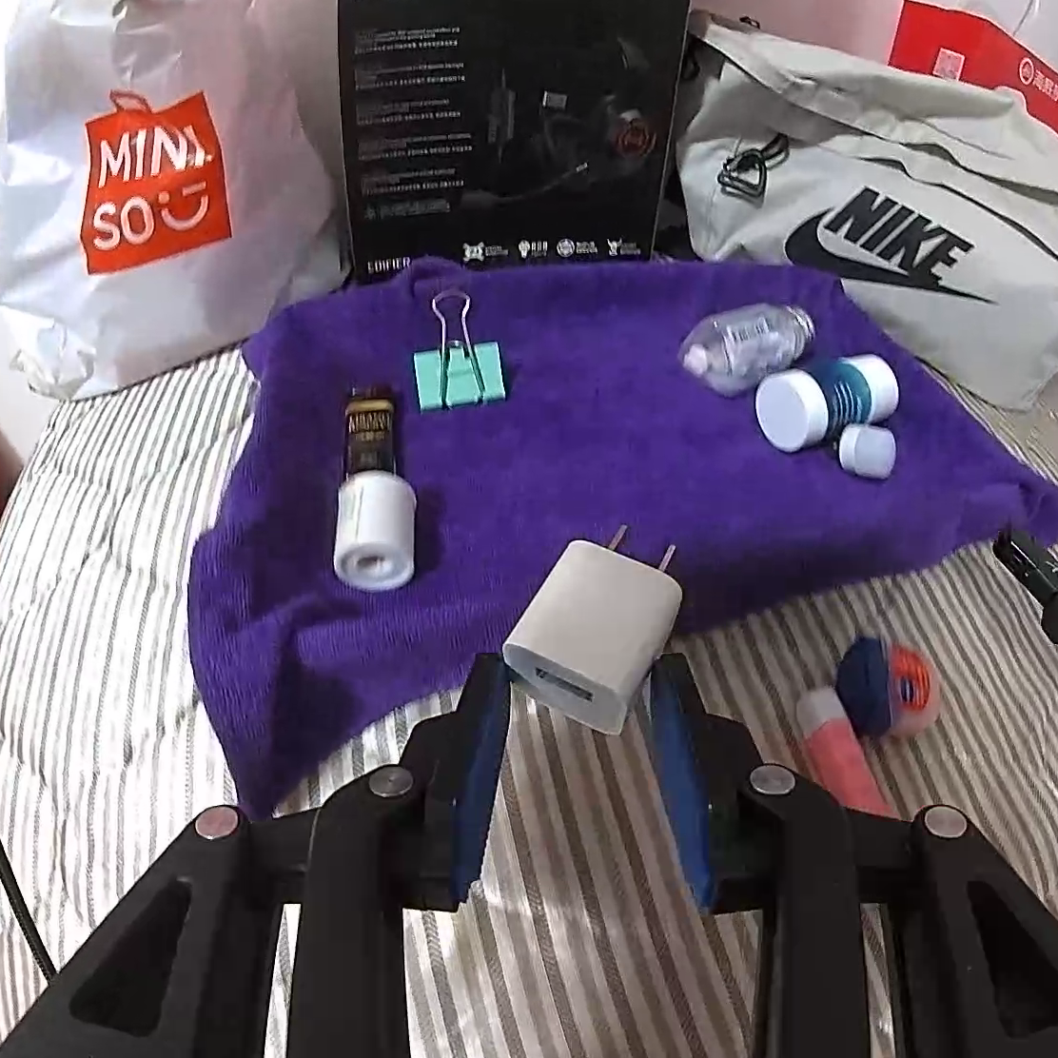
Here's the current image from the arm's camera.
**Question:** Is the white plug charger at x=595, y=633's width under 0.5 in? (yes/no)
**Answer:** no

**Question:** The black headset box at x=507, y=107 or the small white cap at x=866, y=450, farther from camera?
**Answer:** the black headset box

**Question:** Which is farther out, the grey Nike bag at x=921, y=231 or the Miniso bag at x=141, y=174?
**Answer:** the grey Nike bag

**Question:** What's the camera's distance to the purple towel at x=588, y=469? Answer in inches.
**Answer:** 9.7 in

